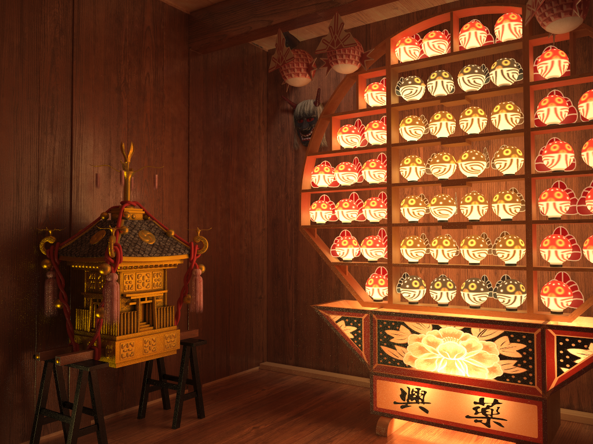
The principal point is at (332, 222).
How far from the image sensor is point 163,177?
324cm

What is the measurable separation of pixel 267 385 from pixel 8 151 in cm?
211

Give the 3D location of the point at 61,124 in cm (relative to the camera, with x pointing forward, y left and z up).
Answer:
(269, 143, 52)

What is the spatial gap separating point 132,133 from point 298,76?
1.06 m

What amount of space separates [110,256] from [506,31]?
2.15 metres

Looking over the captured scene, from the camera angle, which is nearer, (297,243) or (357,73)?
(357,73)

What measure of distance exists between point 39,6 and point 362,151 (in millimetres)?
1835

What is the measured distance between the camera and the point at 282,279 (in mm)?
3995

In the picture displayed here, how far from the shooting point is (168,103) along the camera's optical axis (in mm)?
3286

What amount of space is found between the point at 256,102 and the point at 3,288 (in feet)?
7.33

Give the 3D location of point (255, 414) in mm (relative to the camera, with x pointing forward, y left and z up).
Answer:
(2916, 440, -1100)

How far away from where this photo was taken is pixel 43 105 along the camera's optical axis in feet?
8.58

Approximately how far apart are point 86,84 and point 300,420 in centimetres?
219

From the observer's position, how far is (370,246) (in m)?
2.86

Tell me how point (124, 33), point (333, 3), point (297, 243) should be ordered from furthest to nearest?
point (297, 243) > point (124, 33) > point (333, 3)

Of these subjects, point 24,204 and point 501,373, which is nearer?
point 501,373

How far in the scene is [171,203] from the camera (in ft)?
10.8

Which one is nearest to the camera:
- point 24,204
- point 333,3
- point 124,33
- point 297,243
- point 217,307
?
point 24,204

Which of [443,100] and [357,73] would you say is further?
[357,73]

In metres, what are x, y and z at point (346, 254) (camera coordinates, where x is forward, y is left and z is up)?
(2.97, -0.08, -0.19)

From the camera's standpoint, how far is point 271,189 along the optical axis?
408 cm

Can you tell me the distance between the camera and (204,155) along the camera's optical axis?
3538 millimetres

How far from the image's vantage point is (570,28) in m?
2.16
